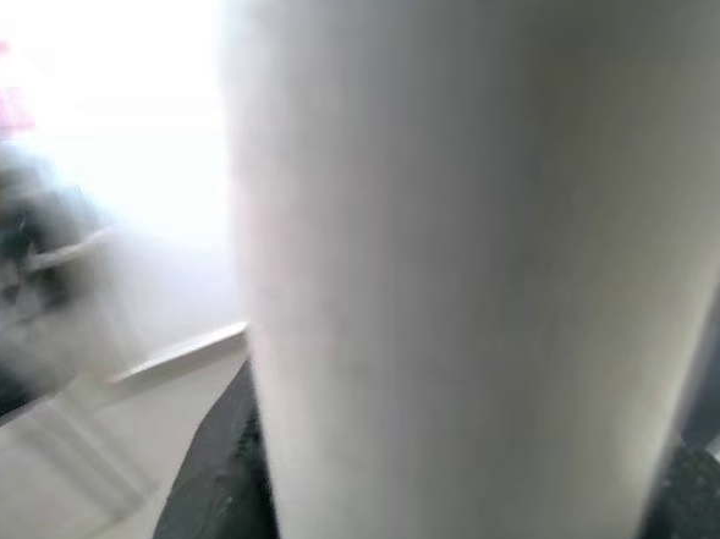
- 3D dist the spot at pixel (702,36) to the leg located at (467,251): 1.1 inches
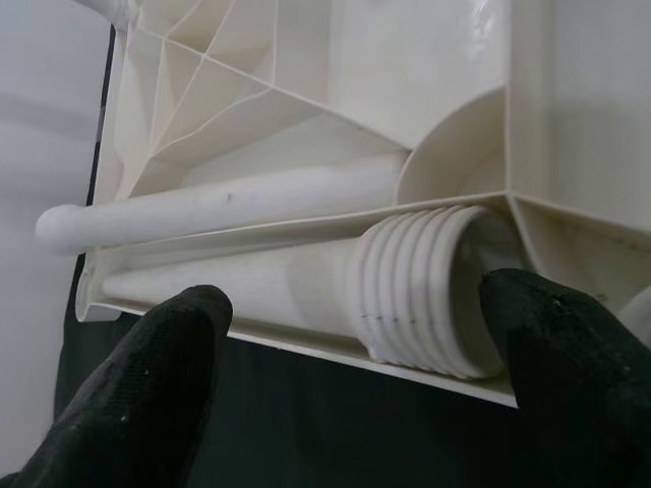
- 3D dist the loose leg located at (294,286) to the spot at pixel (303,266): 0.3 inches
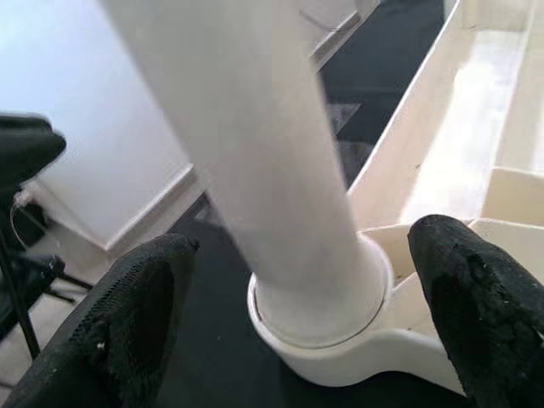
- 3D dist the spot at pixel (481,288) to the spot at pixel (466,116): 11.9 inches
